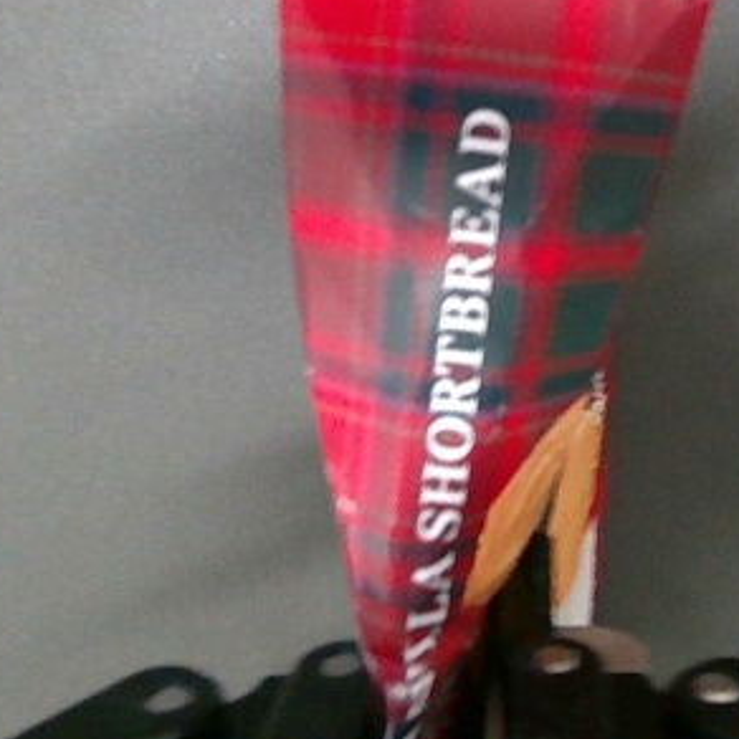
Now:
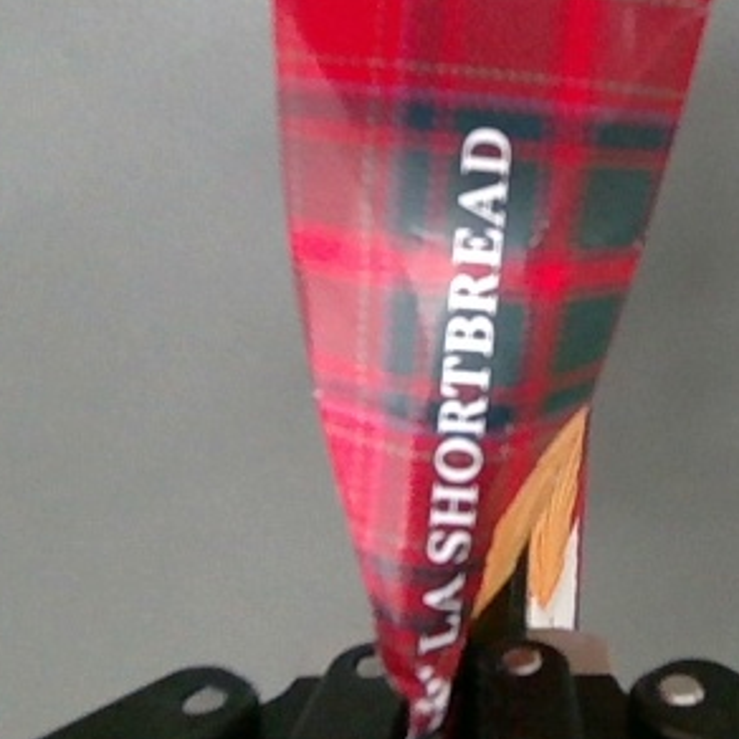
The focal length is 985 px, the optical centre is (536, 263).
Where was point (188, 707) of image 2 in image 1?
on the gripper
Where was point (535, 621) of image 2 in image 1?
moved
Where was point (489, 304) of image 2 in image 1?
moved
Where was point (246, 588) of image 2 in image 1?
out of view
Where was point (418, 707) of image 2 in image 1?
on the gripper
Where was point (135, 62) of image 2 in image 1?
[117, 202]
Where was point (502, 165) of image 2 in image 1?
moved
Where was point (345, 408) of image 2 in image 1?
moved
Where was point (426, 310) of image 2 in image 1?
moved
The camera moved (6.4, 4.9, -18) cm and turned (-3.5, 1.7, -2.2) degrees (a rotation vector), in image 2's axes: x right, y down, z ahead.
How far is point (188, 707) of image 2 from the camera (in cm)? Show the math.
Match in image 1: it moves with the camera, so can't triangulate
Depth by eye ~ 10.6 cm
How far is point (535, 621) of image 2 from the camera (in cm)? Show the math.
Match in image 1: it moved, so can't triangulate
Depth by eye ~ 13.9 cm
